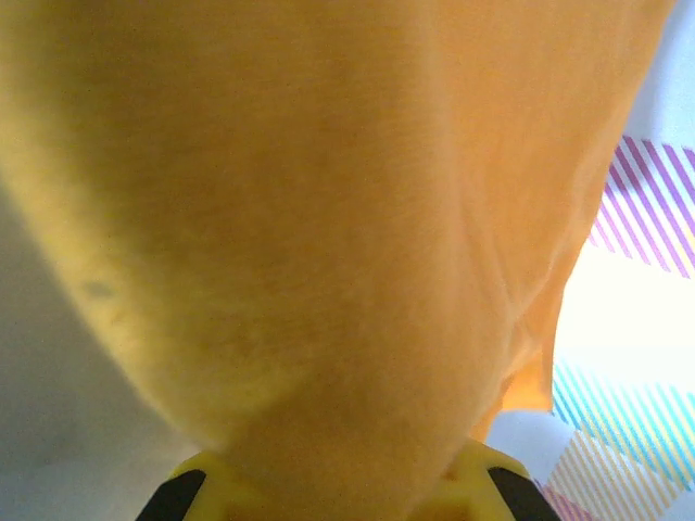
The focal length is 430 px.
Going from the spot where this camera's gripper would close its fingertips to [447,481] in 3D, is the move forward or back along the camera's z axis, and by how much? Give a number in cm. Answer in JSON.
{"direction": "back", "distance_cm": 3.2}

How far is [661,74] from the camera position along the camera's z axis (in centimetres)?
28.3

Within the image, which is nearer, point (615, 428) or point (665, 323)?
point (665, 323)

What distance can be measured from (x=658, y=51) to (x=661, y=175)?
0.08 metres

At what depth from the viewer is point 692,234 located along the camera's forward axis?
299 mm

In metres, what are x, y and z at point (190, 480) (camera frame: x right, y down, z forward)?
(-0.022, 0.031, 0.060)

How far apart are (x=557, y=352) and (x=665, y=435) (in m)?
0.10

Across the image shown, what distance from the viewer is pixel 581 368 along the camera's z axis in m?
0.38

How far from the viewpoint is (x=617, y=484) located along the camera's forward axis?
39.3cm

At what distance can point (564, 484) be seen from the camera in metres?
0.43

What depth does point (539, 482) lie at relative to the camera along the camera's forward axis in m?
0.45

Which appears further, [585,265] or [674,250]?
[585,265]

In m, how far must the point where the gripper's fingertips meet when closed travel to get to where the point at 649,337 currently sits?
0.35

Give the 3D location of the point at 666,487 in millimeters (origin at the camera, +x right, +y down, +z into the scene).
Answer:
(281, 196, 366)

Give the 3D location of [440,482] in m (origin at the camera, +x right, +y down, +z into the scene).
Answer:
(0.014, 0.032, 0.061)

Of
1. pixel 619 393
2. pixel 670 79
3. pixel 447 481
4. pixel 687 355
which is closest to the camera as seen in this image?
pixel 447 481

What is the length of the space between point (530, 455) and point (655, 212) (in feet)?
0.91

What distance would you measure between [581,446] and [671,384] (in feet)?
0.35

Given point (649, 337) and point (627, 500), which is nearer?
point (649, 337)

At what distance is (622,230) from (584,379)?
0.14m

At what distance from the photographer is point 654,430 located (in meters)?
0.36

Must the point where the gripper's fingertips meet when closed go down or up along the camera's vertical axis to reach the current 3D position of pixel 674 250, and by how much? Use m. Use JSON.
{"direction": "up", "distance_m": 0.044}

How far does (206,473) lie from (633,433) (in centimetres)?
42.9

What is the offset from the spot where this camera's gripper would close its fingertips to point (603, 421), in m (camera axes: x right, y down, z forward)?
(0.237, 0.110, 0.289)

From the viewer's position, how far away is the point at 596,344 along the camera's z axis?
364 millimetres

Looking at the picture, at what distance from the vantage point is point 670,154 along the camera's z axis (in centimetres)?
29.3

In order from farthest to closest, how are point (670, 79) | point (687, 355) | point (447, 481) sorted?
point (687, 355) > point (670, 79) > point (447, 481)
